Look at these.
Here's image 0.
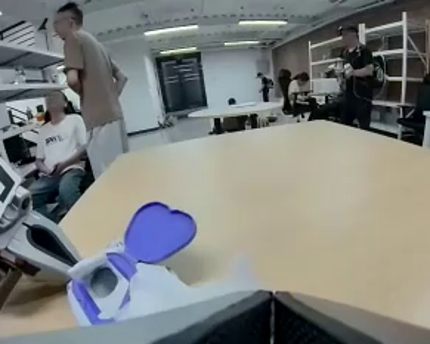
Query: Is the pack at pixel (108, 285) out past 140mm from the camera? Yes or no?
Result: yes
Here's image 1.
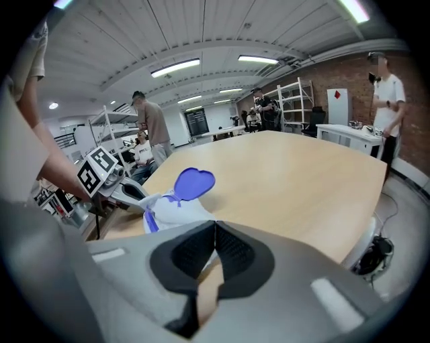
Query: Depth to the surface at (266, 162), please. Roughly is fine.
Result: I'd say 349mm.
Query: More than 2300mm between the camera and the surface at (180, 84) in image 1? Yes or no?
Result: yes
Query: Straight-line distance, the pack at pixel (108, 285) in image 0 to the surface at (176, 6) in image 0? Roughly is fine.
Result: About 5620mm, straight-line.
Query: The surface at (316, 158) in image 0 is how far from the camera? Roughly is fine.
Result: 573mm, roughly.
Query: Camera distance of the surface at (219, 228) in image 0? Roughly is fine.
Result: I'd estimate 357mm.
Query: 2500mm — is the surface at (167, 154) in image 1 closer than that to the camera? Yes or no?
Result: yes
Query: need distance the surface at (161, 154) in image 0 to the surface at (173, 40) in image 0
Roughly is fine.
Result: Roughly 6132mm.
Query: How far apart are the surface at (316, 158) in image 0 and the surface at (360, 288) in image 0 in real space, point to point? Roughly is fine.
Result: approx 444mm
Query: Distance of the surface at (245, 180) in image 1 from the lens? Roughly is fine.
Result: Somewhere near 280mm.
